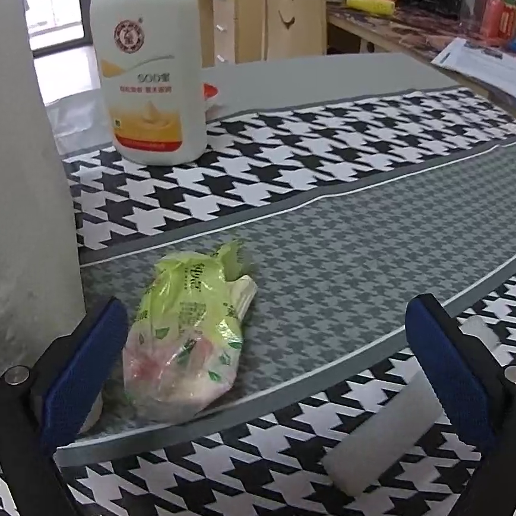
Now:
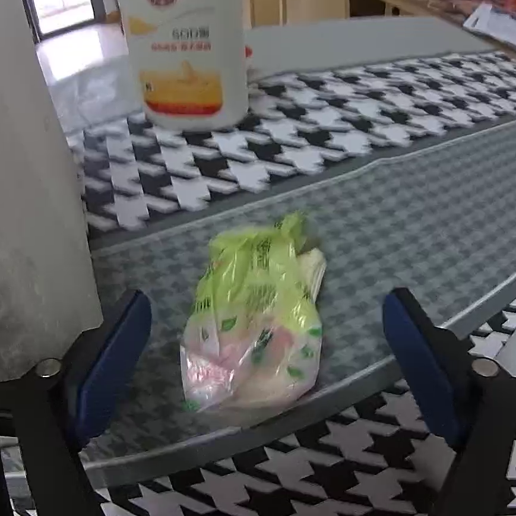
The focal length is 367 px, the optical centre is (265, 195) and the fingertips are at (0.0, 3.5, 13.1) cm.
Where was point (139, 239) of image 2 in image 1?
[101, 261]
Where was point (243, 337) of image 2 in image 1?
[173, 344]
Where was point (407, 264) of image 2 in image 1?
[337, 290]
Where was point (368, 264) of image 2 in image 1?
[300, 289]
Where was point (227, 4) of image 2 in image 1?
[185, 52]
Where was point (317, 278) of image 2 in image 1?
[246, 299]
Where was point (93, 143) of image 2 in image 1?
[68, 173]
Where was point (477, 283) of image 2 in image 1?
[403, 310]
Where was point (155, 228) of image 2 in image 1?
[115, 251]
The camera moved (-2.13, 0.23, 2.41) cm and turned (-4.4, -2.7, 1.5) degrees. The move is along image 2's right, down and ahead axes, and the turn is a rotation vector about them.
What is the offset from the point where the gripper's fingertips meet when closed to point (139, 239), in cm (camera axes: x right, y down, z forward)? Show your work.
In image 1: (101, 261)
Lens distortion: too large to triangulate
Depth: about 18.1 cm
Right of the camera: about -6.5 cm
Down from the camera: about 2.3 cm
Offset = (right, down, depth) - fingertips = (-6.5, 2.3, 18.1) - (0.0, 3.5, 13.1) = (-6.5, -1.2, 5.0) cm
Between the fingers? no
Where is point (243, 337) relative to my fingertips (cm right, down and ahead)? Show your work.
In image 1: (173, 344)
Lens distortion: too large to triangulate
Depth: about 11.2 cm
Right of the camera: about -0.7 cm
Down from the camera: about 4.6 cm
Offset = (right, down, depth) - fingertips = (-0.7, 4.6, 11.2) - (0.0, 3.5, 13.1) = (-0.7, 1.1, -1.9) cm
Between the fingers? yes
